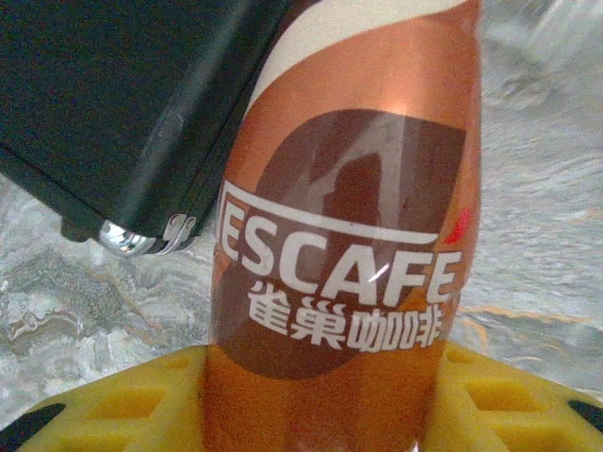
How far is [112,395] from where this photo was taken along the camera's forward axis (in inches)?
2.71

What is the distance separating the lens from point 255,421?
0.067 meters

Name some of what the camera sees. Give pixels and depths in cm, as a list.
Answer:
- orange coffee-label plastic bottle [349, 236]: 5.6 cm

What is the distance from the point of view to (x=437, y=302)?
0.062 meters

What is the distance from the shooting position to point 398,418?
6.6cm

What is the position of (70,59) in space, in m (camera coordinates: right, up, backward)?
(-0.099, 0.070, -0.153)

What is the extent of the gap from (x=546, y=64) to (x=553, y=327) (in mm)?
127

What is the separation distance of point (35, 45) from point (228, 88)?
0.089 m

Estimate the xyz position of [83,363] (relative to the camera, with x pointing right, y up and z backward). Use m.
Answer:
(-0.137, -0.085, -0.225)

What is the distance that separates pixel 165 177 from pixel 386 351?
0.388 ft

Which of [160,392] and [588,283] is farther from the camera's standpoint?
[588,283]

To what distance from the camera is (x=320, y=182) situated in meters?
0.056

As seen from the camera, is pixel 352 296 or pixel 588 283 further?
pixel 588 283

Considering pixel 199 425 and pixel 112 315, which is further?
pixel 112 315

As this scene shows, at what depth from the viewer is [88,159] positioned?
151mm

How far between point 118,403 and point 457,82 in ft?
0.273

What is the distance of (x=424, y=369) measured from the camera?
6.6 cm

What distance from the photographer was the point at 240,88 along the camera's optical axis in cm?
15.3
